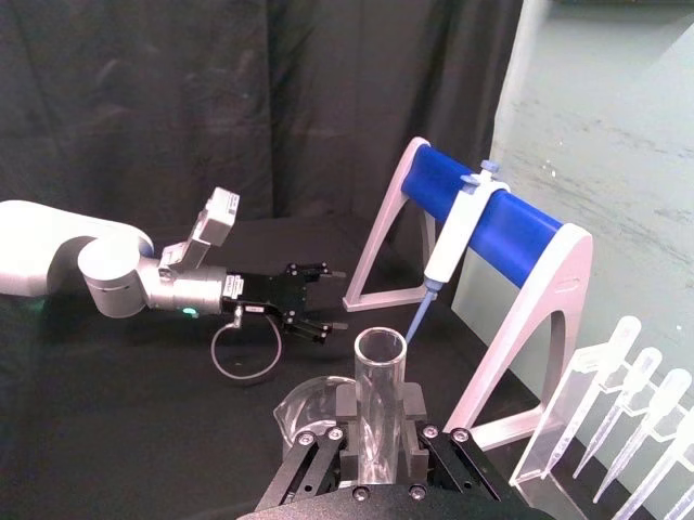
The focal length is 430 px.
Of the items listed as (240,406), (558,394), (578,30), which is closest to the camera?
(558,394)

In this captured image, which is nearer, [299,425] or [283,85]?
[299,425]

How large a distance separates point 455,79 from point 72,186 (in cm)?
76.7

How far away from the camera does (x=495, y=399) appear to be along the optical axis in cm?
54.5

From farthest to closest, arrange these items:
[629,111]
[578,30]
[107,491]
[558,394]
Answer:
[578,30]
[629,111]
[107,491]
[558,394]

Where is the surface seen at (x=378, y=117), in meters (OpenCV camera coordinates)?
(0.069, -0.300, 0.892)

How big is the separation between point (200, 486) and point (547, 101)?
0.852 metres

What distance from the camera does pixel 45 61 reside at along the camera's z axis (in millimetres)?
665

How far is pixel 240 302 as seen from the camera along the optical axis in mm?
493

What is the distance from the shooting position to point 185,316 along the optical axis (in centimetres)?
62.4

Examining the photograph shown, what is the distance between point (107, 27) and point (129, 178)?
25.0 centimetres

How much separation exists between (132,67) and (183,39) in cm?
9.7

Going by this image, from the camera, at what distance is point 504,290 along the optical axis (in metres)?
0.983

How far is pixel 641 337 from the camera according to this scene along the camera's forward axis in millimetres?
697

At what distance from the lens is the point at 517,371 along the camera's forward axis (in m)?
0.992

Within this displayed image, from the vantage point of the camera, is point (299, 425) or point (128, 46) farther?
point (128, 46)

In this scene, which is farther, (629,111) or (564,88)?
(564,88)

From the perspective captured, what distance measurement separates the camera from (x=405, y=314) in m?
0.685

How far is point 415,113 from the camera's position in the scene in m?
0.903

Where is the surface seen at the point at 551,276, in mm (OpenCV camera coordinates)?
(175, 14, 362)

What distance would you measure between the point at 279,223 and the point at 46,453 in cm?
58.6

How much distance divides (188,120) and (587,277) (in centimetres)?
69.1

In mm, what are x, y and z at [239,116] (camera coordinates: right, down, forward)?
(-200, -270, 795)
